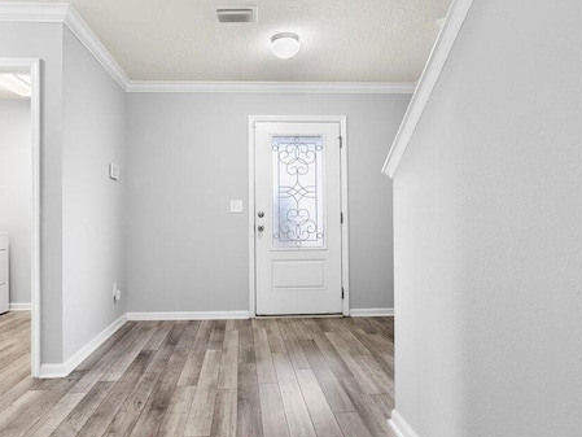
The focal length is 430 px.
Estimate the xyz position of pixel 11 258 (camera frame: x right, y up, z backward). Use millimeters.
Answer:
(-3195, -458, -4692)

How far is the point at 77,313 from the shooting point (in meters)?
2.90

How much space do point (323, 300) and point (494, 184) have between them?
131 inches

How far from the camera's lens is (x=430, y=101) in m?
1.64

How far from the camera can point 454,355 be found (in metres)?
1.49

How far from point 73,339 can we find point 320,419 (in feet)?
5.79

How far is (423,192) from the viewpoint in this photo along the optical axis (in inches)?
68.1

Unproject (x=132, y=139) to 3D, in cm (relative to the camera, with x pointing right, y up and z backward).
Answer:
(-158, 79, -419)

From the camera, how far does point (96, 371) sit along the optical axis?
2.71 metres

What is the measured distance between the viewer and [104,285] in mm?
3500

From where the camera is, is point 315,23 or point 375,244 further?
point 375,244

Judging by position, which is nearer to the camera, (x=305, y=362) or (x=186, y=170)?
(x=305, y=362)

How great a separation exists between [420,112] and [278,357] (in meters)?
2.04

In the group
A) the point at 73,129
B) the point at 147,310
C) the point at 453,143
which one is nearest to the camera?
the point at 453,143

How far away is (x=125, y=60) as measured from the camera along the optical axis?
11.8ft

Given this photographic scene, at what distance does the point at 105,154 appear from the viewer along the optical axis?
3.53 metres

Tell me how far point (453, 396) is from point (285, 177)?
313cm

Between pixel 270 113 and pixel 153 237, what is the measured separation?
1.72 m

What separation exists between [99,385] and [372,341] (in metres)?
2.05

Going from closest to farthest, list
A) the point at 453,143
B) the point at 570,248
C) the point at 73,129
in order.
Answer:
1. the point at 570,248
2. the point at 453,143
3. the point at 73,129

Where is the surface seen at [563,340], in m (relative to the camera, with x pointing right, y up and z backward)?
(0.59, -0.26, -0.99)

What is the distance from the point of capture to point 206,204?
14.1 feet

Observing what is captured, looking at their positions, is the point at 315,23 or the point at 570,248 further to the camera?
the point at 315,23
